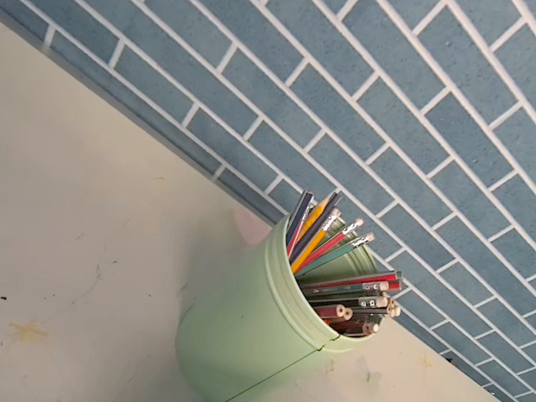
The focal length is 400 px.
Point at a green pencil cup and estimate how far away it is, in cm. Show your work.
Position in the image: (255, 336)
Endpoints: (222, 277), (288, 377)
Span in pixels = sqrt((288 - 222)**2 + (377 - 277)**2) = 120 px
Real span ~ 8.8 cm
Depth = focal length * real span / span in pixels = 400 * 8.8 / 120 = 29.3 cm
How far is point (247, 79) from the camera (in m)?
0.427
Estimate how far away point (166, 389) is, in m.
0.326
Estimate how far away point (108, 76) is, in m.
0.442
